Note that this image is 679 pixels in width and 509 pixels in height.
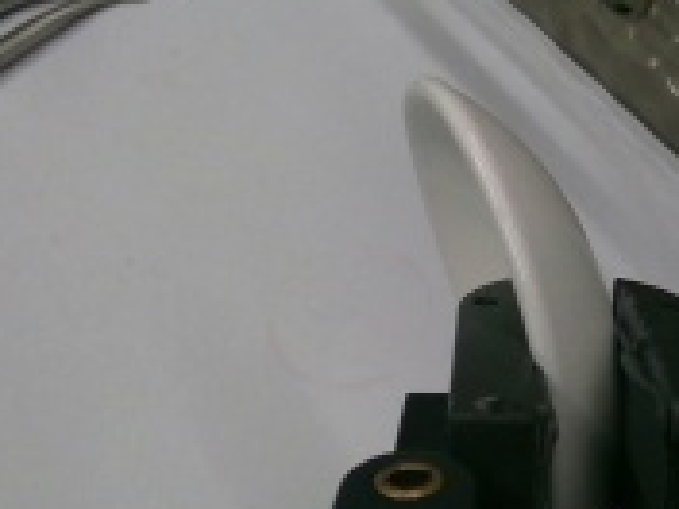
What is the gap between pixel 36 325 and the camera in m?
0.221

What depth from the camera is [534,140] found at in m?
0.223

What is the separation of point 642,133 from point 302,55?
0.335ft

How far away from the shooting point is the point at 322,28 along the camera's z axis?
261mm

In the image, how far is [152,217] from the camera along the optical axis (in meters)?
0.233

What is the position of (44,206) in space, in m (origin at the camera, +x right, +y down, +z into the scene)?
(-0.077, -0.013, 0.241)

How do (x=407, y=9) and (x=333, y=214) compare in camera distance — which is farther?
(x=407, y=9)

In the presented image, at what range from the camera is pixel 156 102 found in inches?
10.06

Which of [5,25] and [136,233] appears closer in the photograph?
[136,233]

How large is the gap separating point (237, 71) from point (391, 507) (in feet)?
0.685

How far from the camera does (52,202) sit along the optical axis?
241mm

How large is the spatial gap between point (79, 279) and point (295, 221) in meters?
0.056

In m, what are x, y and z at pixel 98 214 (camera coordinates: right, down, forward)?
(-0.062, -0.010, 0.236)

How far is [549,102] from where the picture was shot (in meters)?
0.230

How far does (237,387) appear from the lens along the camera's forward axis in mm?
201

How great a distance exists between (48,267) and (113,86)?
62 millimetres

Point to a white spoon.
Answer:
(518, 260)

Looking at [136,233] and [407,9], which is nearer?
[136,233]
